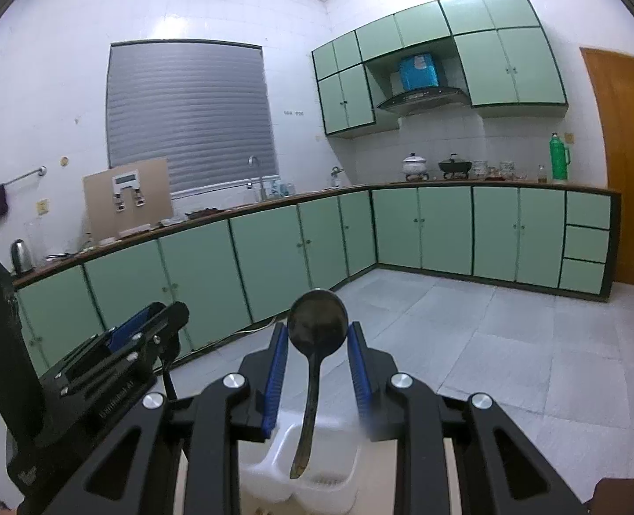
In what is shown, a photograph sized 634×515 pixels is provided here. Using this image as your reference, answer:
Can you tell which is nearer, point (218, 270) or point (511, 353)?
point (511, 353)

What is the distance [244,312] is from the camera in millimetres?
1616

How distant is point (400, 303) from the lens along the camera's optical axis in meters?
1.753

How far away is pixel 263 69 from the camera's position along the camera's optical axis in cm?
203.0

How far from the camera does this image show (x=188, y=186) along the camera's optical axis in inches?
70.45

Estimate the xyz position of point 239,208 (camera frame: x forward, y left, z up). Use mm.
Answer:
(1549, 464, 292)

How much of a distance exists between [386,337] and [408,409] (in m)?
1.439

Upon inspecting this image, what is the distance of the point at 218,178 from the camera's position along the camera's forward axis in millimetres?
1936

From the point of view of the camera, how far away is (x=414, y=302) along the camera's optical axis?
172.4 cm

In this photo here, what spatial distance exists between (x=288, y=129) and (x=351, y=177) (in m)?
0.935

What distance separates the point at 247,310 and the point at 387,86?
2423 mm

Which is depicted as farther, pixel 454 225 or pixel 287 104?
pixel 287 104

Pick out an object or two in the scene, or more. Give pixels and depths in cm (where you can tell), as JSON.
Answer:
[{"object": "white plastic divided holder", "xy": [339, 487]}, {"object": "dark worn metal spoon", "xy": [317, 318], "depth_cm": 12.6}]

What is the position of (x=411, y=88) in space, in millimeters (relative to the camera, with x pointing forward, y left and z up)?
(1917, -819, 1479)

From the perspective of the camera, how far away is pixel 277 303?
1.766m

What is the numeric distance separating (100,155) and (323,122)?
2120mm

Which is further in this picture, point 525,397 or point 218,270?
point 218,270

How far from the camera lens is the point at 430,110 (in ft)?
6.917
